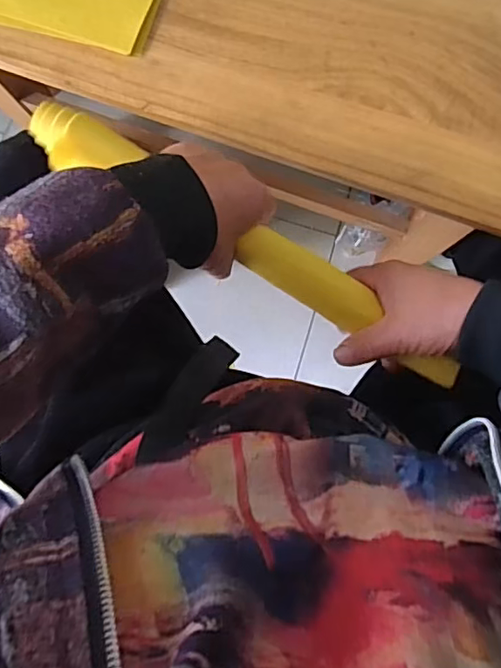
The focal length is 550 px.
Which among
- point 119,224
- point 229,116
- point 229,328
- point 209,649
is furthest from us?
point 229,328

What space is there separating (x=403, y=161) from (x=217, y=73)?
173 mm

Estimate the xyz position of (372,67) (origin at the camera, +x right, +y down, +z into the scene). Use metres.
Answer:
(0.104, -0.228, 0.425)

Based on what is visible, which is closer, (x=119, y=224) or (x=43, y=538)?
(x=43, y=538)

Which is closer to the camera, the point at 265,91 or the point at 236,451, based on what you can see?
the point at 236,451

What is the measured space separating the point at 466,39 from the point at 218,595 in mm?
444

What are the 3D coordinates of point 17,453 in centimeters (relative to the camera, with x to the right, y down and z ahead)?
(-16.7, 7.9, 43.6)

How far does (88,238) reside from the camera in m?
0.26

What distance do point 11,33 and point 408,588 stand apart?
1.587ft

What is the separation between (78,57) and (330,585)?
421mm

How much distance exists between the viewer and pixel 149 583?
0.23 metres

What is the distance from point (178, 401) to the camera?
1.298 feet

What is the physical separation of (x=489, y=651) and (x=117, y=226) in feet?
0.74

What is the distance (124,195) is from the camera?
10.68 inches

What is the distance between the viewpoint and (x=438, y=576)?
24.1 cm

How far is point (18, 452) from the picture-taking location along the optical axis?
0.43 metres

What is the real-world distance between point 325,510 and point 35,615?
134mm

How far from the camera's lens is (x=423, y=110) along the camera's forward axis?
0.42 metres

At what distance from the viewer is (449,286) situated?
35.1 cm

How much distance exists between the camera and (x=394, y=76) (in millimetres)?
423

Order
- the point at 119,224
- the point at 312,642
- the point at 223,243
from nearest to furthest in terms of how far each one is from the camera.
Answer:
the point at 312,642 < the point at 119,224 < the point at 223,243

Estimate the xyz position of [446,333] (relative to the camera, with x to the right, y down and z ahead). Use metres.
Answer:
(0.124, -0.003, 0.347)

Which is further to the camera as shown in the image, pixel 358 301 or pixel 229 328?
pixel 229 328
